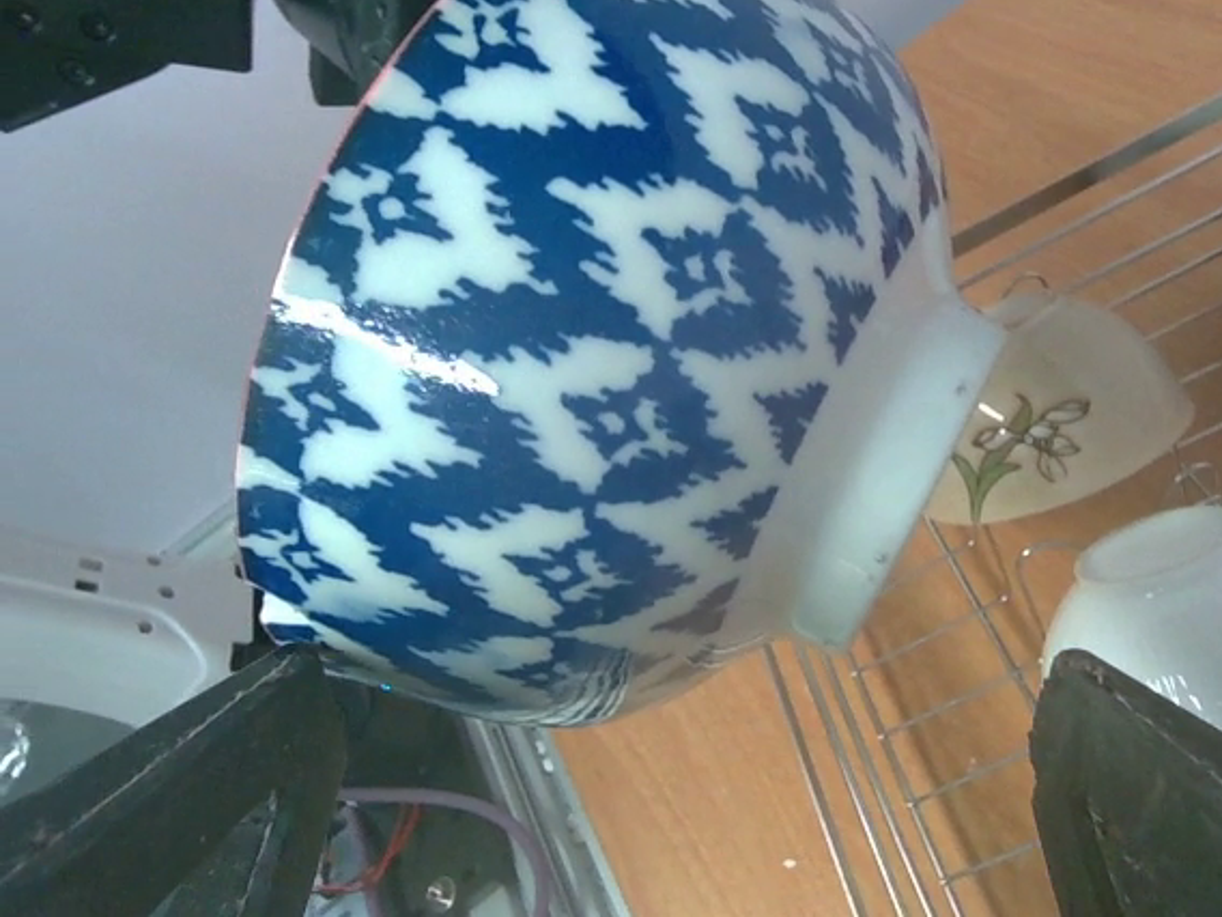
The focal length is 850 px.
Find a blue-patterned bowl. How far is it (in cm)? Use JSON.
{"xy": [624, 367], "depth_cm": 7.5}
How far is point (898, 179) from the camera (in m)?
0.09
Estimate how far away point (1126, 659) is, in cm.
25.4
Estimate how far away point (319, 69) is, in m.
0.22
